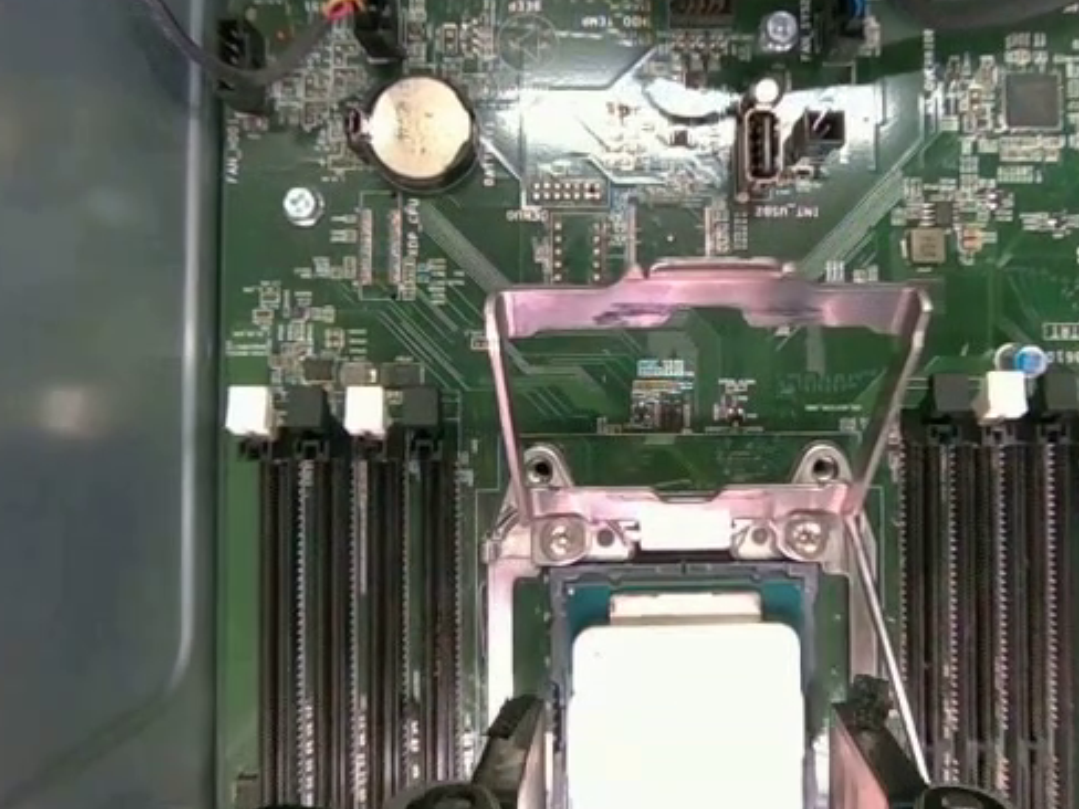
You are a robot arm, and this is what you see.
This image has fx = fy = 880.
**Question:** relative to the silvery-grey metal top plate at pixel column 684, row 737, is the round silver coin-cell battery left or right in the picture?
**Answer:** left

**Question:** Would the round silver coin-cell battery be narrow enough to fit between fingers spread 1.5 inches apart? Yes or no?
**Answer:** yes

**Question:** With respect to the picture, does the silvery-grey metal top plate at pixel column 684, row 737 head down or up to reach the round silver coin-cell battery?
**Answer:** up

